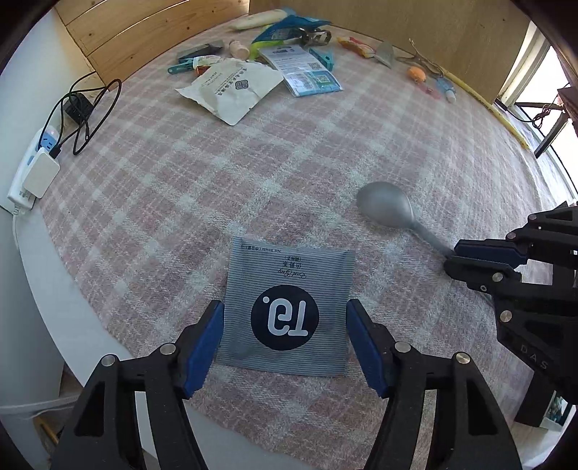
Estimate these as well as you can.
The Euclidean distance from the spoon @ [387, 208] to the blue-edged card pack @ [307, 71] measures 18.9 cm.
The blue-edged card pack @ [307, 71] has a depth from the camera of 19.9 cm.
A string stretched from the grey striped tea packet @ [285, 307] to the white paper bag @ [231, 89] would measure 21.4 cm.
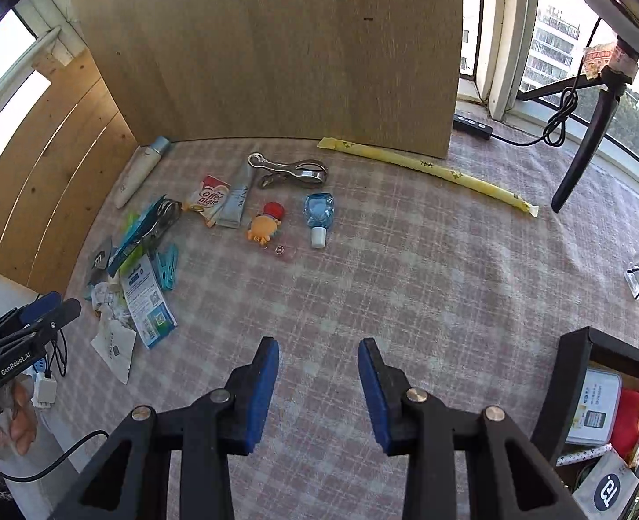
The Euclidean distance from the yellow stick @ [427, 170] to the small blue bottle @ [319, 214] measures 11.8 cm.
The yellow stick @ [427, 170] has a depth from the camera of 24.7 cm.
A string stretched from the metal clip @ [293, 170] to the point at [154, 153] would measure 27.1 cm.
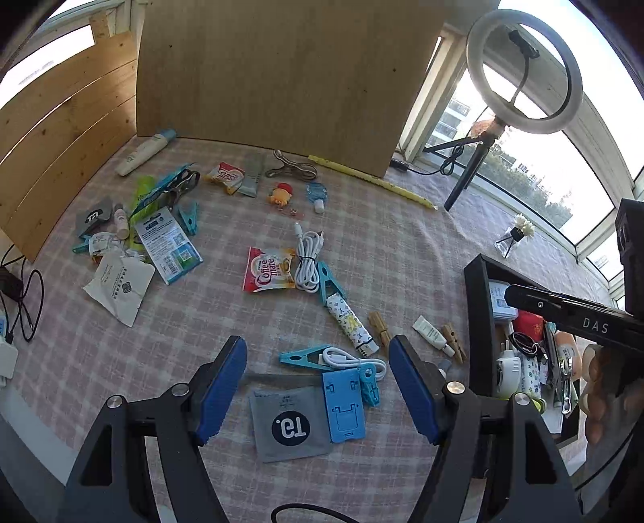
The Euclidean distance from the patterned tube @ [350, 322] to the point at [159, 129] measures 50.8 cm.
The teal clip @ [310, 363] has a depth from the camera of 22.6 cm.
A string stretched from the Coffee-mate sachet @ [268, 270] to the point at [497, 153] would measure 61.9 cm.
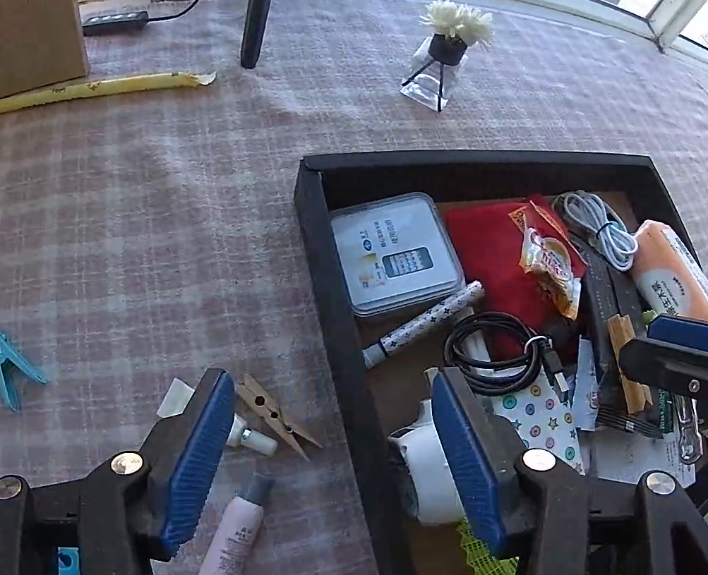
The Euclidean distance from the blue clothespin @ [8, 360] to the black tray @ [329, 264] measures 19.4 cm.
The small pink bottle @ [234, 536] has a depth from the camera of 19.6 cm.
A string stretched from the flower vase @ [445, 56] to the point at [644, 315] would measure 25.0 cm.
